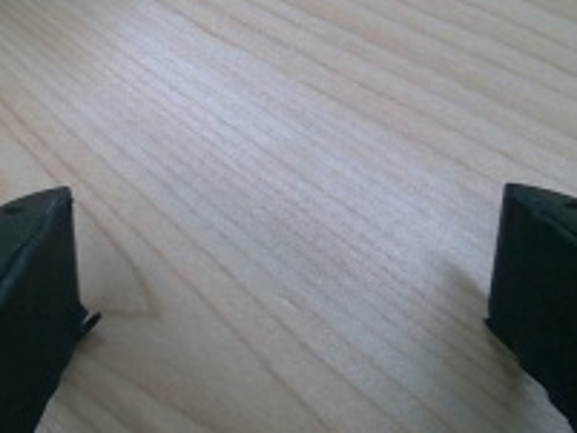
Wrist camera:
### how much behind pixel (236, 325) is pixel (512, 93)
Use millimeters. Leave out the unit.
22

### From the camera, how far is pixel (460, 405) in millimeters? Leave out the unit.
118

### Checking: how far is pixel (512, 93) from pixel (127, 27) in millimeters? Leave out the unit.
92

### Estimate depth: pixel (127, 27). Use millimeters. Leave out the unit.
148

